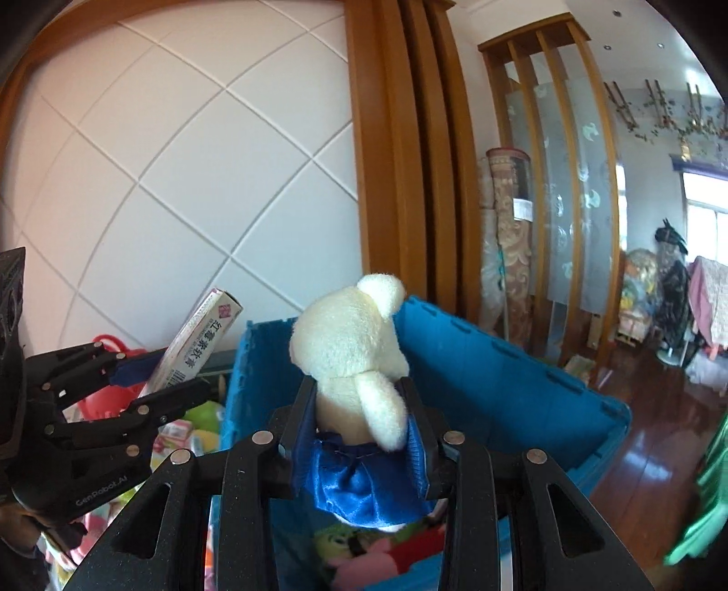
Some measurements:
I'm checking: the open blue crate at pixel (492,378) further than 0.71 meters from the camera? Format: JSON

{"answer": false}

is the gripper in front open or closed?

it's partly closed, gripping a plush toy between its jaws.

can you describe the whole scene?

two black grippers are at work in a room with a white diamond-patterned wall and brown wooden trim, one holding a white plush toy dressed in blue and the other a small white box. a big blue bin with some toys in it sits in front, and there's a colorful pile of things to the left. on the right, the room stretches back over a shiny dark floor to a bright window.

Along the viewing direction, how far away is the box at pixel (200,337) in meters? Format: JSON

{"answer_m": 0.146}

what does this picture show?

a black gripper holds a white stuffed animal in blue clothing over a blue bin, while another gripper at the left holds a small white box.

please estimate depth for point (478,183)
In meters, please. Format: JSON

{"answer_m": 0.962}

